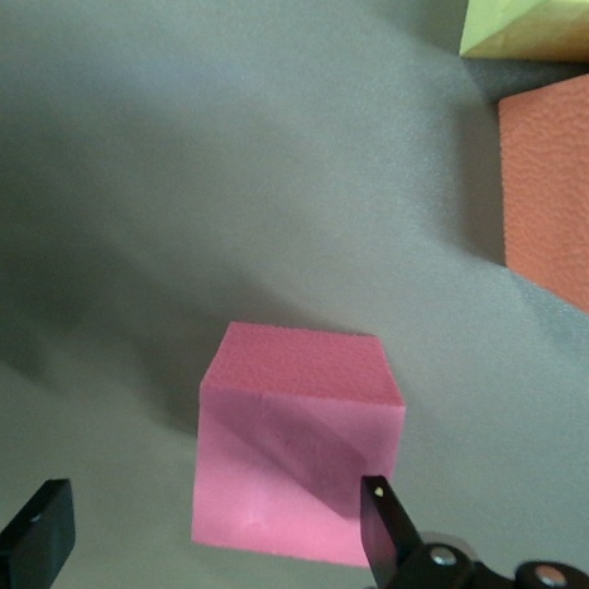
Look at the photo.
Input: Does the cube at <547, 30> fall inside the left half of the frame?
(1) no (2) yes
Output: 1
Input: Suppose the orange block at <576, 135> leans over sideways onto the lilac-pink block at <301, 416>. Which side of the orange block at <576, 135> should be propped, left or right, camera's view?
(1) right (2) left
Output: 2
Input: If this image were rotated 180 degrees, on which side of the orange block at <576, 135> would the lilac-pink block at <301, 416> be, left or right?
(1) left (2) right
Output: 2
